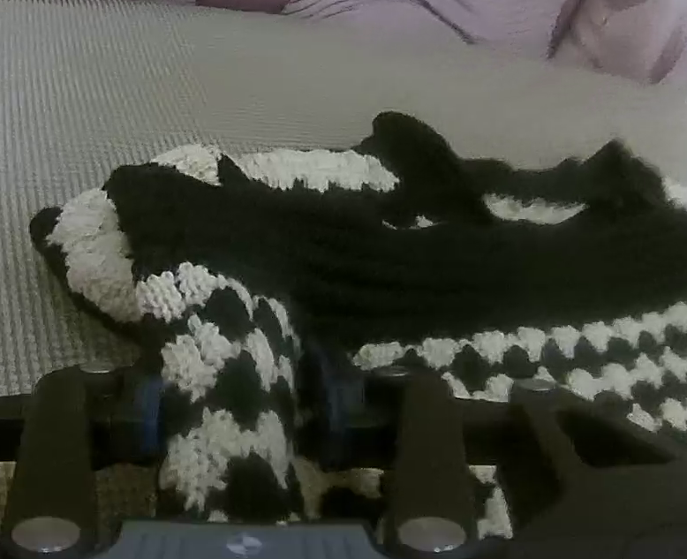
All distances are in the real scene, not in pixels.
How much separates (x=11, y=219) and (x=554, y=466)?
0.188 meters

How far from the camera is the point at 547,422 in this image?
87mm

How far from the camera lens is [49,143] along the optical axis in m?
0.234

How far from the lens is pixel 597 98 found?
1.581 feet

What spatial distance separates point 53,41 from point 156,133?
9.1cm

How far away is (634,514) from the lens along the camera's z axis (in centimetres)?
6.6

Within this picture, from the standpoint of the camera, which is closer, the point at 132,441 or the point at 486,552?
the point at 486,552

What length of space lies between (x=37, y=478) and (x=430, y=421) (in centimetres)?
5.1

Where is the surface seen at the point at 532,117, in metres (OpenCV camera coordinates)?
(0.122, -0.099, 0.400)

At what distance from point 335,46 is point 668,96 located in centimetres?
38.5

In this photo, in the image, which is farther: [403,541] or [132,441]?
[132,441]

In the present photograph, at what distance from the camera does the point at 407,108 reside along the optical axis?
1.136ft

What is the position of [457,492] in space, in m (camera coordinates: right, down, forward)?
(0.014, 0.025, 0.073)

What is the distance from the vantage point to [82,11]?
318 millimetres

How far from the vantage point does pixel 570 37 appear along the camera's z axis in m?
0.494

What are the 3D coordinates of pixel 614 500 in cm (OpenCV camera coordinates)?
(3.2, 2.6, 6.8)

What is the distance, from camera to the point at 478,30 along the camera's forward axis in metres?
0.459

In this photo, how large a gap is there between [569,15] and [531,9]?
43 mm

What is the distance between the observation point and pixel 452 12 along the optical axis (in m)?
0.437

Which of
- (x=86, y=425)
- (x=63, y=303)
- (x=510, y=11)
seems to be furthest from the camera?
(x=510, y=11)

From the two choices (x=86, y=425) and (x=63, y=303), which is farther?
(x=63, y=303)

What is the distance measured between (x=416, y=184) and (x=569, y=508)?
215 mm

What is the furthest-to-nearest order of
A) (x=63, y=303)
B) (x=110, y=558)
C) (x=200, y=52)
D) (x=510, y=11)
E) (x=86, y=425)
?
1. (x=510, y=11)
2. (x=200, y=52)
3. (x=63, y=303)
4. (x=86, y=425)
5. (x=110, y=558)
